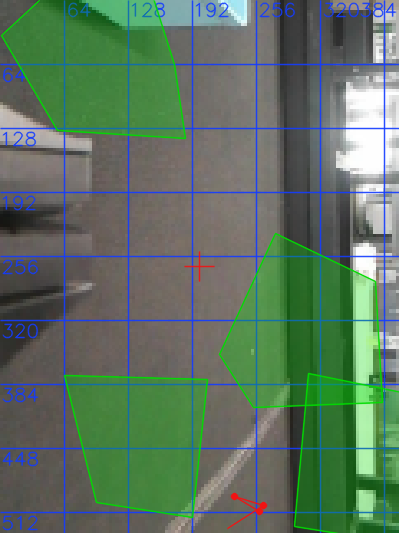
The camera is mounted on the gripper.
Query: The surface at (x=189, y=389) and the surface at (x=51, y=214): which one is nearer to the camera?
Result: the surface at (x=51, y=214)
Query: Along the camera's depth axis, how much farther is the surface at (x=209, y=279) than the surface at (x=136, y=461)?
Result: 5.9 inches
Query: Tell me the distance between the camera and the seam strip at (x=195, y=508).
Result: 25.1 inches
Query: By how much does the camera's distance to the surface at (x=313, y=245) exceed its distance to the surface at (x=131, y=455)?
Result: 18.2 inches
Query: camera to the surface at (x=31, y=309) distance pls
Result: 3.7 inches
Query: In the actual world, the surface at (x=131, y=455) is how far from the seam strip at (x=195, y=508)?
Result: 6.6 inches
